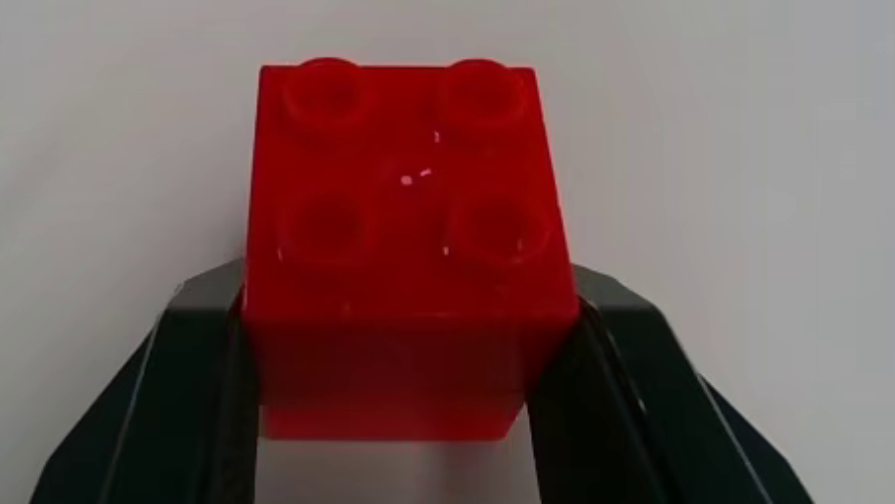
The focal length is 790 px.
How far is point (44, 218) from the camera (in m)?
0.12
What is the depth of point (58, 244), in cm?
12.0
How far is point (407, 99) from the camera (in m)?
0.08
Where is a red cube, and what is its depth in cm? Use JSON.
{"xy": [413, 299], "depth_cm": 7.3}
